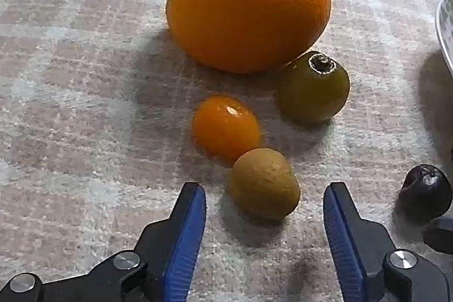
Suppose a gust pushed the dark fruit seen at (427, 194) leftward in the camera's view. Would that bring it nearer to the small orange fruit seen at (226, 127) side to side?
yes

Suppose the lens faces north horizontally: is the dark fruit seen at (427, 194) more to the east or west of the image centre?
east

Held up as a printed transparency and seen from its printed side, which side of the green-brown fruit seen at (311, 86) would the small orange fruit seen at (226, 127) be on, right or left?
left

